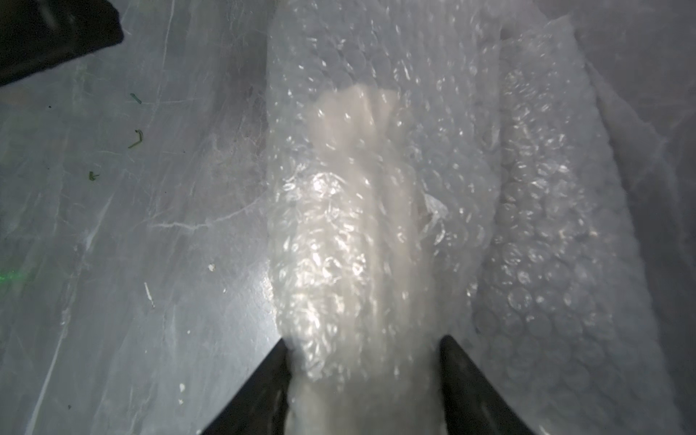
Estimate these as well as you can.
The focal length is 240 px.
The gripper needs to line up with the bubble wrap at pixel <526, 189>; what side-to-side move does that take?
8.5 cm right to line up with the bubble wrap at pixel <526, 189>.
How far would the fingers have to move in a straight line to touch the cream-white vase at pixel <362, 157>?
6.9 cm in a straight line.
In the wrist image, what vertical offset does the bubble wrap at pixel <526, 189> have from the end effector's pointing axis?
Around 4.3 cm up, I think.
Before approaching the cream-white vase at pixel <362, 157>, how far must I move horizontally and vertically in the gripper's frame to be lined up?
Aligning the claw with the cream-white vase at pixel <362, 157> in the end effector's frame takes 0.1 cm right and 6.7 cm up.
